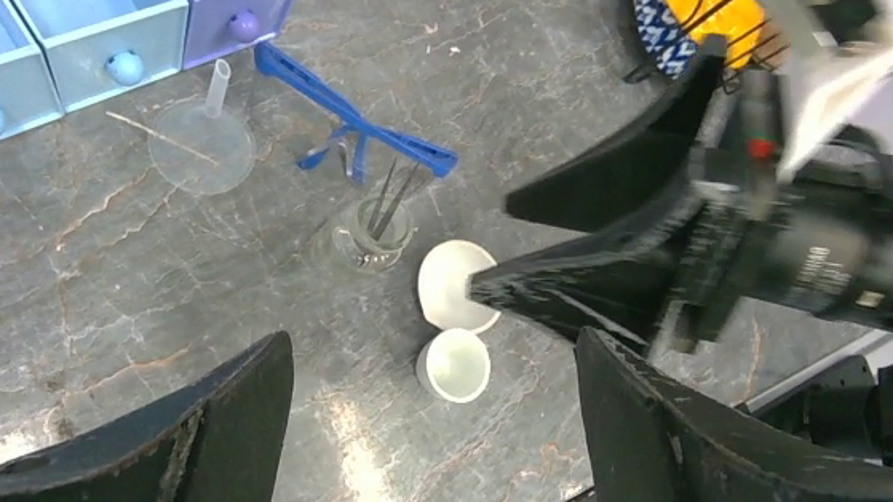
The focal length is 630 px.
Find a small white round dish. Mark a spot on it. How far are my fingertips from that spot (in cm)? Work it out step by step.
Where the fingertips would meet: pixel (434, 344), depth ~ 14.9 cm
Small white round dish: pixel (452, 368), depth ~ 40.6 cm
Forward = object depth - fingertip depth = 40.6 - 14.9 = 25.7 cm
Right of the fingertips ~ 0.9 cm
Down from the fingertips ~ 4.8 cm
Total distance = sqrt(forward**2 + right**2 + down**2) = sqrt(25.7**2 + 0.9**2 + 4.8**2) = 26.2 cm
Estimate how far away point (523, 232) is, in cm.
48.4
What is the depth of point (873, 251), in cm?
20.9
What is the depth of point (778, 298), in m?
0.229
